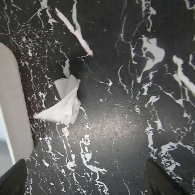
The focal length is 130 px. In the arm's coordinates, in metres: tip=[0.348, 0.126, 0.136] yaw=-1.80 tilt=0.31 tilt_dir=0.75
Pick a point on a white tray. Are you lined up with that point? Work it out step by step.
White tray: at (9, 77)
Where the gripper would land: (107, 102)
Error right in the image ~ -0.150 m
Error up in the image ~ 0.035 m
Image right, in the arm's axes = (cos(yaw), sin(yaw)) = (cos(-1.80), sin(-1.80)) = (-0.227, -0.974)
Image up, in the arm's axes = (-sin(yaw), cos(yaw)) = (0.974, -0.227)
Move = error right * image right + error up * image up = -0.150 * (-0.227, -0.974) + 0.035 * (0.974, -0.227) = (0.068, 0.138) m
Target = tip + move = (0.348, 0.126) + (0.068, 0.138) = (0.416, 0.264) m
Distance to move = sqrt(0.068**2 + 0.138**2) = 0.154 m
Lined up (within 0.02 m)? 0.154 >= 0.02, so no
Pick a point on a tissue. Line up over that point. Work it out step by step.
Tissue: at (66, 101)
Where the gripper would land: (107, 102)
Error right in the image ~ -0.068 m
Error up in the image ~ -0.006 m
Image right, in the arm's axes = (cos(yaw), sin(yaw)) = (cos(-1.80), sin(-1.80)) = (-0.227, -0.974)
Image up, in the arm's axes = (-sin(yaw), cos(yaw)) = (0.974, -0.227)
Move = error right * image right + error up * image up = -0.068 * (-0.227, -0.974) + (-0.006) * (0.974, -0.227) = (0.010, 0.068) m
Target = tip + move = (0.348, 0.126) + (0.010, 0.068) = (0.358, 0.194) m
Distance to move = sqrt(0.010**2 + 0.068**2) = 0.069 m
Lined up to begin with (within 0.02 m)? 0.069 >= 0.02, so no
